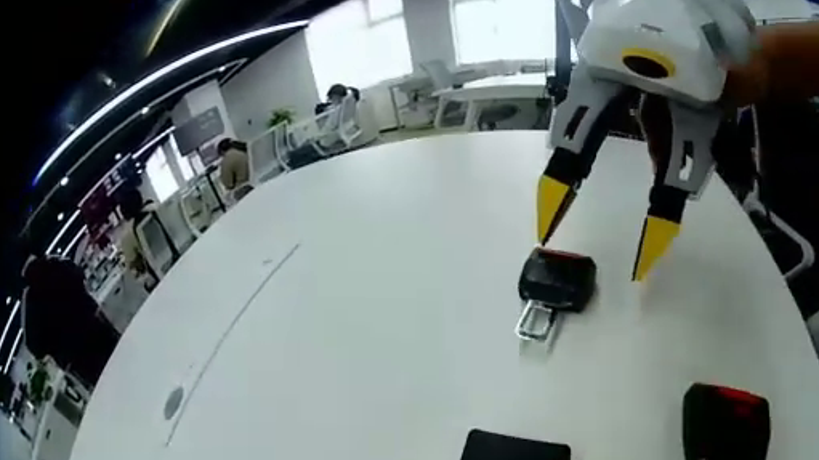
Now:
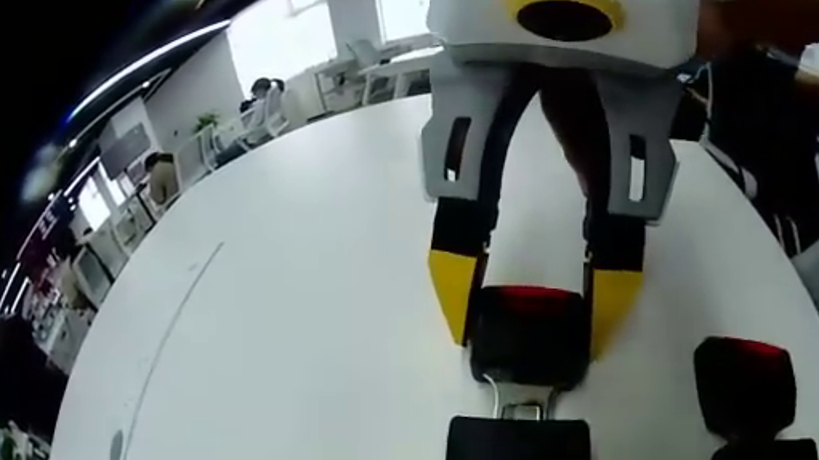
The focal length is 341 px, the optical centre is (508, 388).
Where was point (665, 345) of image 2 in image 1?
[666, 385]
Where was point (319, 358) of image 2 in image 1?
[379, 355]
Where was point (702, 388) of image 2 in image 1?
[689, 424]
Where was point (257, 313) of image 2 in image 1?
[328, 308]
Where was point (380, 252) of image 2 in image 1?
[441, 276]
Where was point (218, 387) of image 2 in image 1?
[285, 363]
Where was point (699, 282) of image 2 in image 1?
[710, 335]
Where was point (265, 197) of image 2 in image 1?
[341, 206]
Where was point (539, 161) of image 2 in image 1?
[588, 209]
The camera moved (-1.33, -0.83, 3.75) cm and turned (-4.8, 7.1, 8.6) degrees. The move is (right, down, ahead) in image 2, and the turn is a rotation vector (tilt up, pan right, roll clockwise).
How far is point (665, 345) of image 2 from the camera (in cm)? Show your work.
Match in image 1: (666, 385)
Lens distortion: too large to triangulate
Depth ≈ 17.0 cm
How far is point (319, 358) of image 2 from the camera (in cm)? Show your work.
Match in image 1: (379, 355)
Lens distortion: too large to triangulate
Depth ≈ 17.0 cm
